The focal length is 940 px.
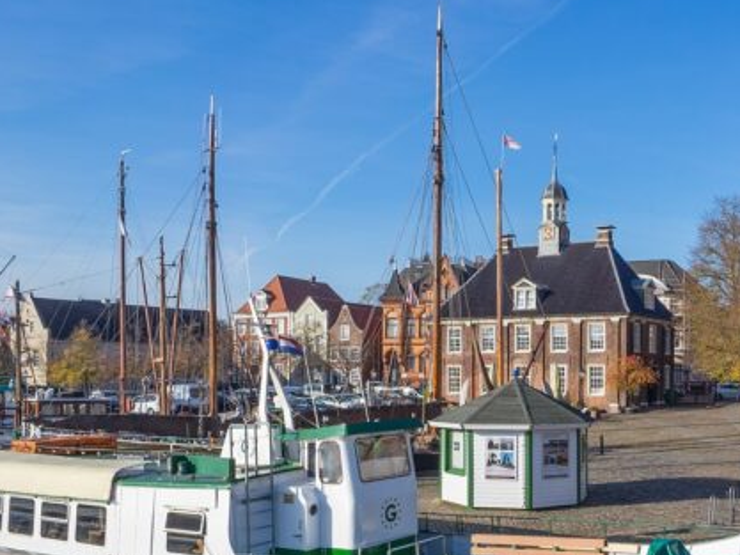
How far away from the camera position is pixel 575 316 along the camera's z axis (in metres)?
64.4

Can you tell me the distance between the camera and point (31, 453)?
19.9 metres

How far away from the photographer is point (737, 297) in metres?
41.7

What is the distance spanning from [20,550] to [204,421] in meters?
23.3

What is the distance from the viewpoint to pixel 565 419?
82.9ft

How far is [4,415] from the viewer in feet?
185

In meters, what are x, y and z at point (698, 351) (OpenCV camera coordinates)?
(17.46, 3.92, 47.76)

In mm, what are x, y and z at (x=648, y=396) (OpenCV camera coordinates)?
(20876, 8877, 67640)

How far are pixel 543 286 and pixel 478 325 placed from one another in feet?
20.7

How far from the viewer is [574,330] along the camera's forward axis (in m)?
64.4

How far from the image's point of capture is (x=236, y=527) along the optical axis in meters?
15.2

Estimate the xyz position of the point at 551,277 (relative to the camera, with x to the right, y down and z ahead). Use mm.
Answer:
(13302, 43, 67572)

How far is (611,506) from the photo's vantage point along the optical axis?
24752mm

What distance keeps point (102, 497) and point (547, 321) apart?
48.6 m

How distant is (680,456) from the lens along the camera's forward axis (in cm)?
3580
